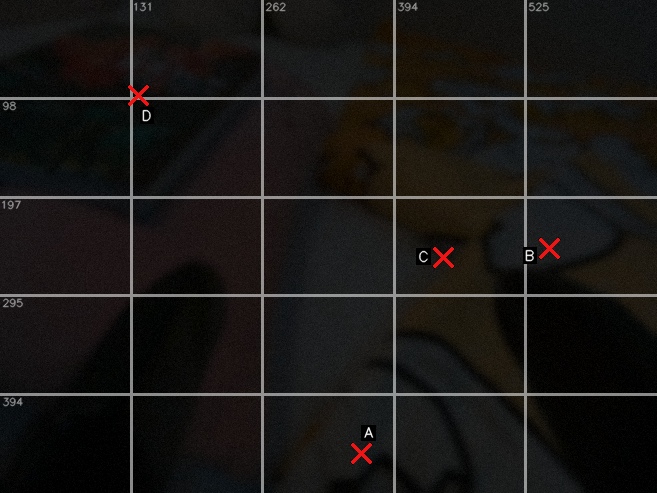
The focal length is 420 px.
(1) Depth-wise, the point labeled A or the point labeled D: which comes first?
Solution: point labeled A
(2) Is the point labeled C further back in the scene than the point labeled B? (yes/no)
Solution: Yes.
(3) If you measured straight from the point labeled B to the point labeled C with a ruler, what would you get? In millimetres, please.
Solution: 87
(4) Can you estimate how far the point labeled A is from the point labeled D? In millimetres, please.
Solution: 251
